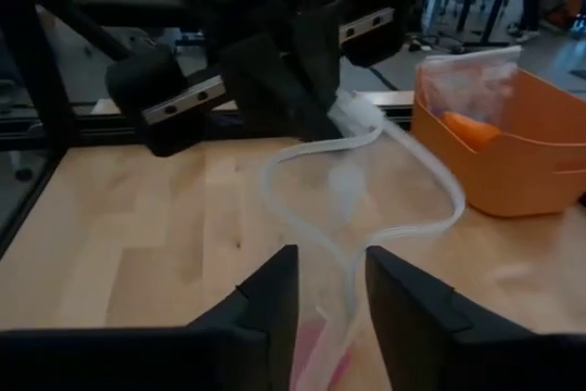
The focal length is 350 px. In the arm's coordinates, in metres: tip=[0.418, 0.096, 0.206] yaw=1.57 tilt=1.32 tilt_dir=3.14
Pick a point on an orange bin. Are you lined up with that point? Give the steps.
Orange bin: pixel (557, 147)
Going straight down, the gripper lands: below the image
Error right in the image ≈ 0.266 m
Error up in the image ≈ 0.257 m
Image right, in the arm's axes = (cos(yaw), sin(yaw)) = (cos(1.57), sin(1.57)) = (0.001, 1.000)
Image up, in the arm's axes = (-sin(yaw), cos(yaw)) = (-1.000, 0.001)
Move = error right × image right + error up × image up = 0.266 × (0.001, 1.000) + 0.257 × (-1.000, 0.001) = (-0.257, 0.266) m
New position = tip + move = (0.418, 0.096) + (-0.257, 0.266) = (0.161, 0.362) m
Length of the move = √((-0.257)² + 0.266²) = 0.370 m
Lined up (within 0.02 m)? 0.370 ≥ 0.02, so no
